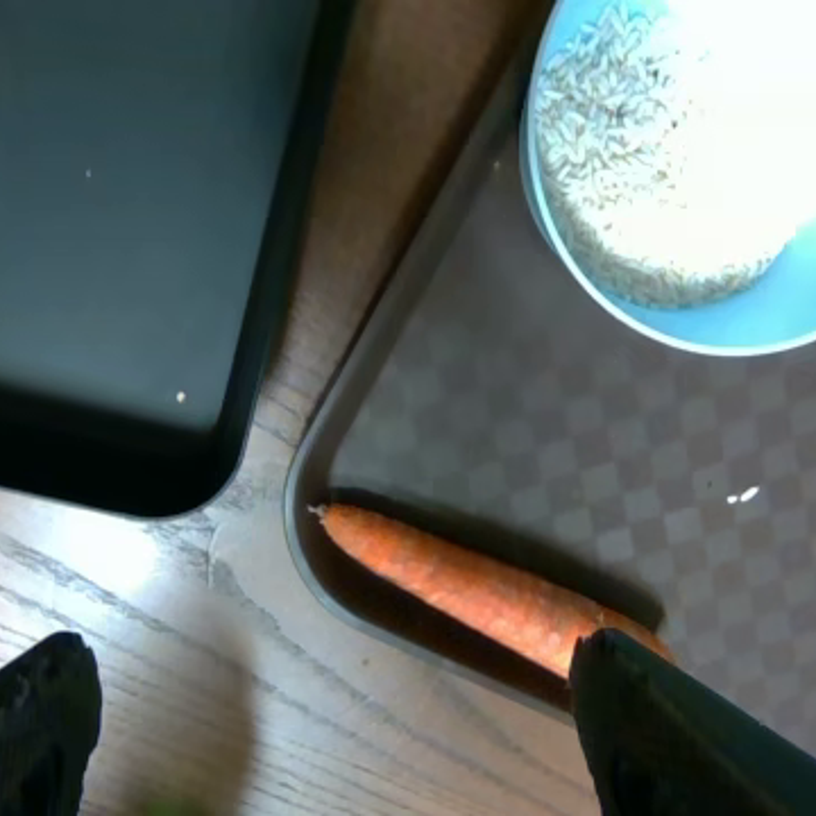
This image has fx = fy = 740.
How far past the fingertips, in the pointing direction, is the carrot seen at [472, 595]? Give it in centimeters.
11.5 centimetres

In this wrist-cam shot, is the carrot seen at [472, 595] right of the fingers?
yes

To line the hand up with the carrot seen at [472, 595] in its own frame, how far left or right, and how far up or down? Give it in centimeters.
right 4.6 centimetres, down 8.5 centimetres

